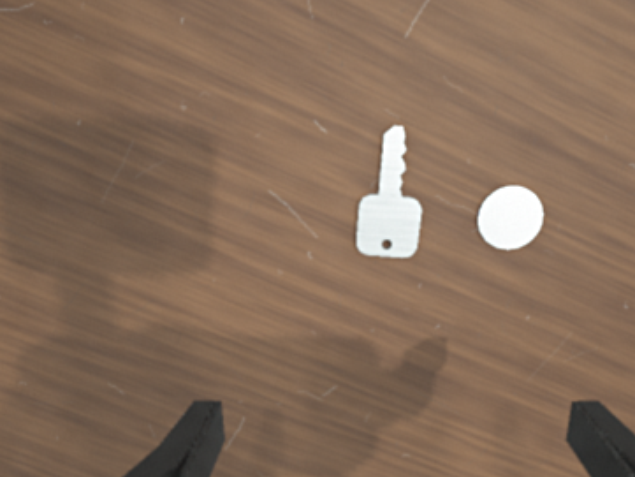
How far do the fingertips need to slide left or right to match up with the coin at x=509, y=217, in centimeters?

4.4 centimeters to the right, roughly.

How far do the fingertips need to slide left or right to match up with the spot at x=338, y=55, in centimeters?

1.5 centimeters to the left, roughly.

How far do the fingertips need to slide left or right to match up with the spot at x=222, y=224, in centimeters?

5.8 centimeters to the left, roughly.

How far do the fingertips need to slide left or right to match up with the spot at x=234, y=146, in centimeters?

5.1 centimeters to the left, roughly.

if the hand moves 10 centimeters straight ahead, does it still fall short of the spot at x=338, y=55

no

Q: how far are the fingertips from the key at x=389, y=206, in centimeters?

Around 7.5 centimeters to the key at x=389, y=206.

